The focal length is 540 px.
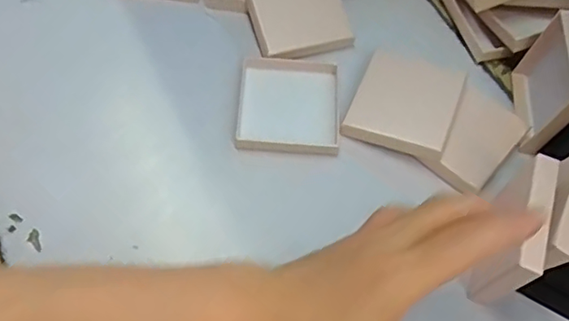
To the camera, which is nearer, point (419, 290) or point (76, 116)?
point (419, 290)

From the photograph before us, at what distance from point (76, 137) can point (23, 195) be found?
0.176ft

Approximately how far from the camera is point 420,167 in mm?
395

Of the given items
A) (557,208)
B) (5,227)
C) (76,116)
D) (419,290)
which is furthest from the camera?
(76,116)

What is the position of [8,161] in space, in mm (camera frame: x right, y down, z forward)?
(-193, 1, 380)

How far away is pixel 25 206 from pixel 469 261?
28.7 centimetres

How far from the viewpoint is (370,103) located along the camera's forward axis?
1.336 feet

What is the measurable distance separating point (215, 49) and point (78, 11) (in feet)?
0.383

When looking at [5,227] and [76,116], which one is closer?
[5,227]

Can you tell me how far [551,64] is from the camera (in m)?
0.412

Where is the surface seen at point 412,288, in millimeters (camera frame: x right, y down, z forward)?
(56, 55, 237)

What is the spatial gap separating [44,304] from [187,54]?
0.796 feet

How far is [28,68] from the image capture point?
41.0cm

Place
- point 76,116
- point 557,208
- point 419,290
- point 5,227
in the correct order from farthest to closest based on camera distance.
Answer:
1. point 76,116
2. point 5,227
3. point 557,208
4. point 419,290

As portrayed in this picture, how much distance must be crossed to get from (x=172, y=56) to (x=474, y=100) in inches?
9.22

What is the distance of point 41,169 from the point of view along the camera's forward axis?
379 mm

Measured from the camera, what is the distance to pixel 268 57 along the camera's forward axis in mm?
426

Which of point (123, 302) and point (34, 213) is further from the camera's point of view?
point (34, 213)

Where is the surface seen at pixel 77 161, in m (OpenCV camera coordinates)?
(-0.147, 0.001, 0.385)

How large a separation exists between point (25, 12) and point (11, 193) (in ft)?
0.517

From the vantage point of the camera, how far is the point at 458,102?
0.401 m

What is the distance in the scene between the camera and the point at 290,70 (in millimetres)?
425

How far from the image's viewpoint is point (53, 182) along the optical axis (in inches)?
14.82
